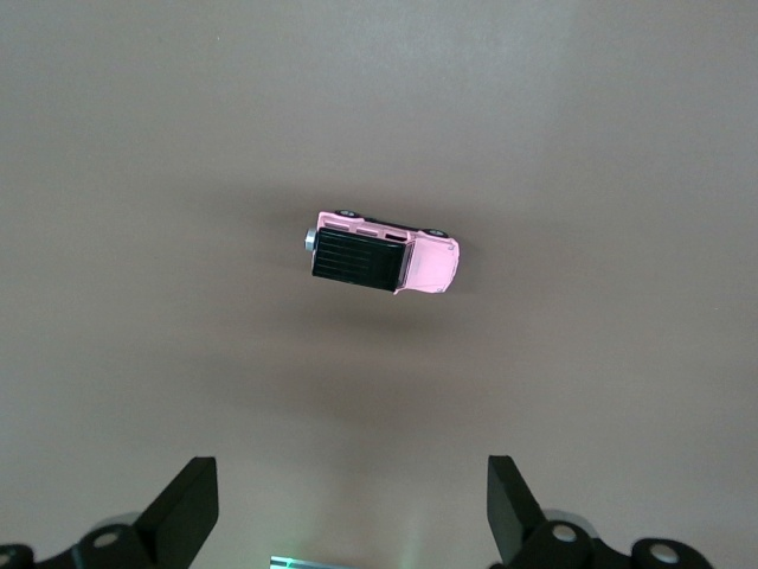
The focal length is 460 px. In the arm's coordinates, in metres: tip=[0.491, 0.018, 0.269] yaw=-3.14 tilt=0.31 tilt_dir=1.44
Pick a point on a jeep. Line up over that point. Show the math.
Jeep: pixel (381, 254)
Going straight down, the gripper lands at: (380, 258)
Gap right in the image ≈ 0.000 m
Gap up in the image ≈ 0.003 m
Image right, in the arm's axes = (cos(yaw), sin(yaw)) = (cos(-3.14), sin(-3.14)) = (-1.000, -0.002)
Image up, in the arm's axes = (-sin(yaw), cos(yaw)) = (0.002, -1.000)
Move = gap right × image right + gap up × image up = 0.000 × (-1.000, -0.002) + 0.003 × (0.002, -1.000) = (0.000, -0.003) m
New position = tip + move = (0.491, 0.018) + (0.000, -0.003) = (0.491, 0.015) m
Distance to move = √(0.000² + (-0.003)²) = 0.003 m
Lined up before moving (within 0.02 m)? 0.003 < 0.02, so yes
